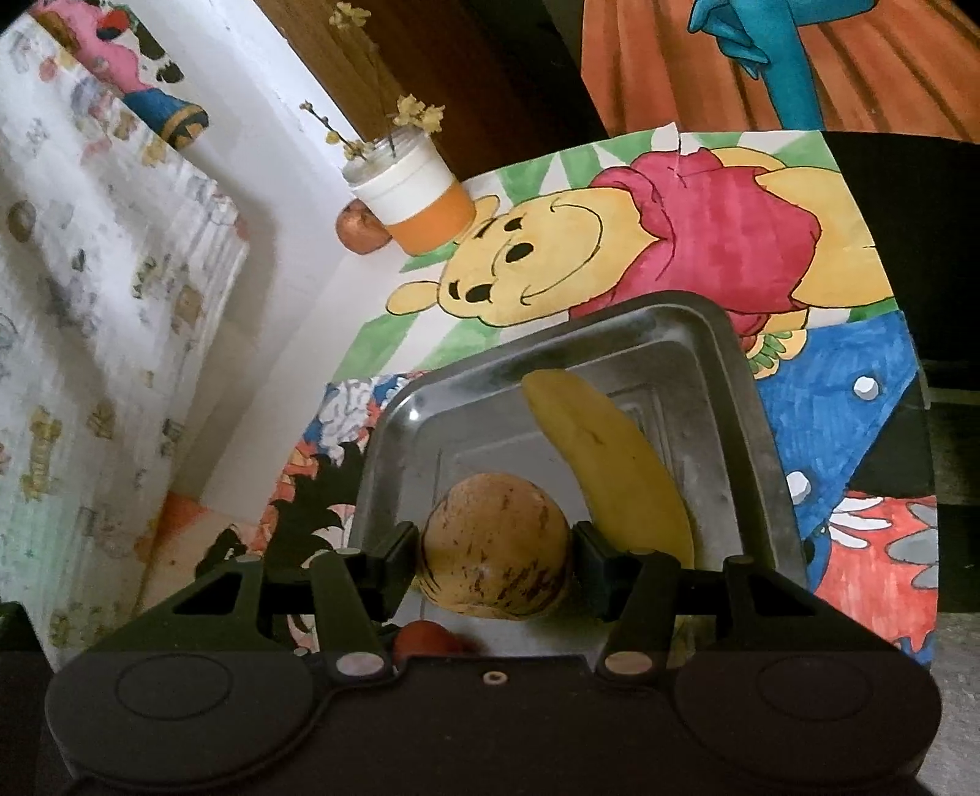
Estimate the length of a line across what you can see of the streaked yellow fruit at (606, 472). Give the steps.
Real size ≈ 3.0 cm
Endpoints: (580, 487), (652, 447)
Size in the image = √((652 − 580)² + (487 − 447)²) = 82 px
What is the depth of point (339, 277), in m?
0.468
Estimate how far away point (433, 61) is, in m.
0.378
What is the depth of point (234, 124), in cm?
34.6
